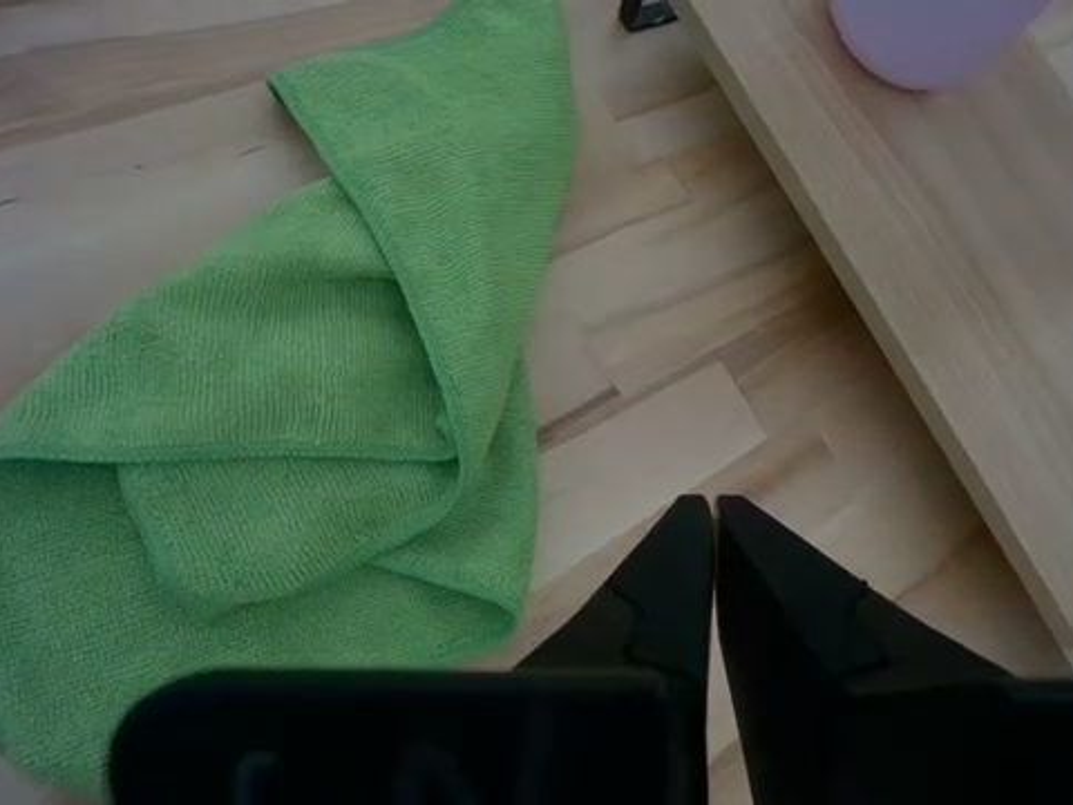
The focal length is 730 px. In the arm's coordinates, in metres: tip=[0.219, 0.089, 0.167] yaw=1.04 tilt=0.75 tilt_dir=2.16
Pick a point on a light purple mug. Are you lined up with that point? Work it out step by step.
Light purple mug: pixel (922, 43)
Spot straight below the gripper: (508, 597)
Offset right in the picture ≈ 0.151 m
Offset up in the picture ≈ 0.229 m
Picture right, in the arm's axes = (cos(yaw), sin(yaw)) = (cos(1.04), sin(1.04)) = (0.506, 0.862)
Picture up, in the arm's axes = (-sin(yaw), cos(yaw)) = (-0.862, 0.506)
Move = offset right × picture right + offset up × picture up = 0.151 × (0.506, 0.862) + 0.229 × (-0.862, 0.506) = (-0.121, 0.246) m
Goal = tip + move = (0.219, 0.089) + (-0.121, 0.246) = (0.098, 0.335) m
Length of the move = √((-0.121)² + 0.246²) = 0.274 m
Lined up (within 0.02 m)? 0.274 ≥ 0.02, so no
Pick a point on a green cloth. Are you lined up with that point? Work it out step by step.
Green cloth: pixel (242, 502)
Spot straight below the gripper: (508, 597)
Offset right in the picture ≈ -0.087 m
Offset up in the picture ≈ 0.028 m
Picture right, in the arm's axes = (cos(yaw), sin(yaw)) = (cos(1.04), sin(1.04)) = (0.506, 0.862)
Picture up, in the arm's axes = (-sin(yaw), cos(yaw)) = (-0.862, 0.506)
Move = offset right × picture right + offset up × picture up = -0.087 × (0.506, 0.862) + 0.028 × (-0.862, 0.506) = (-0.068, -0.061) m
Goal = tip + move = (0.219, 0.089) + (-0.068, -0.061) = (0.151, 0.028) m
Length of the move = √((-0.068)² + (-0.061)²) = 0.091 m
Lined up (within 0.02 m)? 0.091 ≥ 0.02, so no
